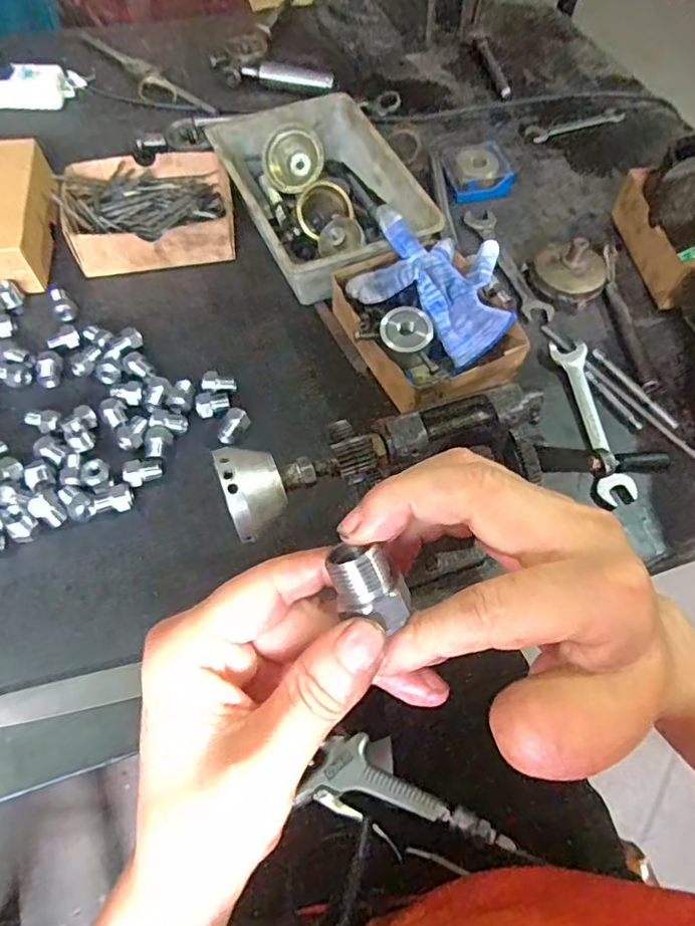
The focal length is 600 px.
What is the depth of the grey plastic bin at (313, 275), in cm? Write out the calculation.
Edges: (224, 121), (328, 299)
Physical size across the view ≈ 22.6 cm
Size in pixels = √((328 - 224)² + (299 - 121)²) = 206 px
Depth = focal length × physical size / size in pixels = 600 × 22.6 / 206 = 65.8 cm
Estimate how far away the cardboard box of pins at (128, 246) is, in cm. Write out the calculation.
Edges: (58, 214), (234, 214)
Physical size across the view ≈ 19.1 cm
Size in pixels = 234 - 58 = 176 px
Depth = focal length × physical size / size in pixels = 600 × 19.1 / 176 = 65.1 cm
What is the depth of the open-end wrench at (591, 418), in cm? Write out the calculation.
Edges: (554, 344), (610, 510)
Physical size across the view ≈ 16.2 cm
Size in pixels = √((610 - 554)² + (510 - 344)²) = 175 px
Depth = focal length × physical size / size in pixels = 600 × 16.2 / 175 = 55.5 cm
